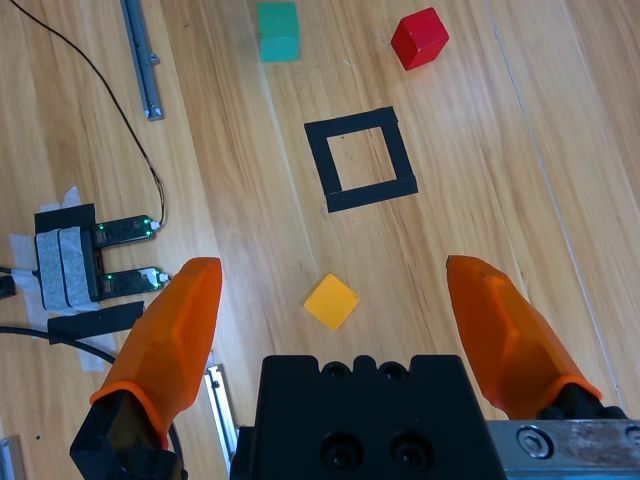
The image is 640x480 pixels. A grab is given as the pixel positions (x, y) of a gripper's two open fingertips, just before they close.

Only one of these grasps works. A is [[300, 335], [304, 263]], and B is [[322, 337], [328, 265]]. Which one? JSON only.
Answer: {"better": "B", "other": "slips"}

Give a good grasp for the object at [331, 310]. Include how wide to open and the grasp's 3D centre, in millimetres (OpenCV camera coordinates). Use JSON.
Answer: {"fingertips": [[306, 282], [353, 321]], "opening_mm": 62, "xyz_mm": [10, 54, 397]}

